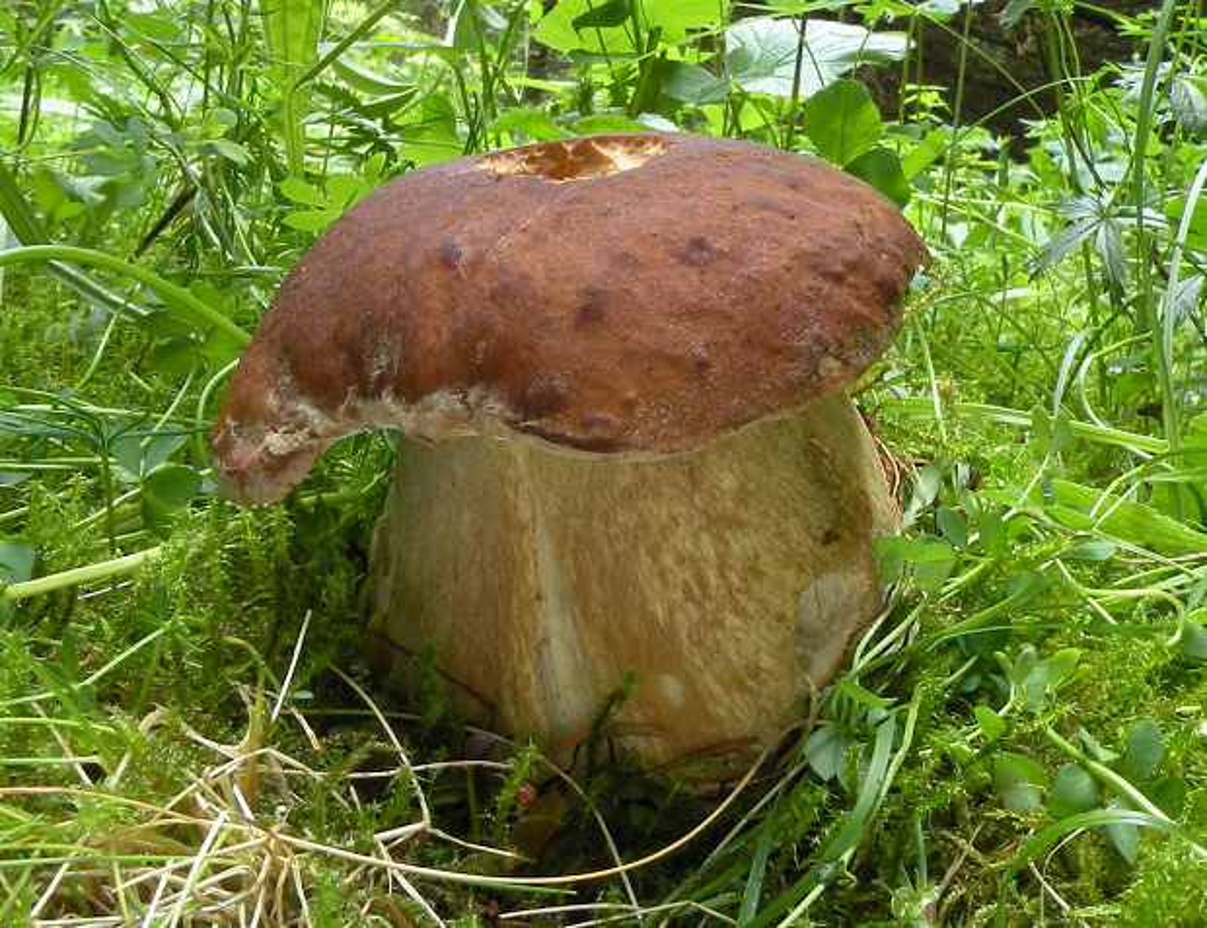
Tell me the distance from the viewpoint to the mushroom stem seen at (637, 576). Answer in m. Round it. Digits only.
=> 0.35
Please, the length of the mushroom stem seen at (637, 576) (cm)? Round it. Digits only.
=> 11
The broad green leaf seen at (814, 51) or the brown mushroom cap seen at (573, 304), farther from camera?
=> broad green leaf
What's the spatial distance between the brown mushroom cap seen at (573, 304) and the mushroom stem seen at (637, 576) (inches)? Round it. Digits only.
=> 3
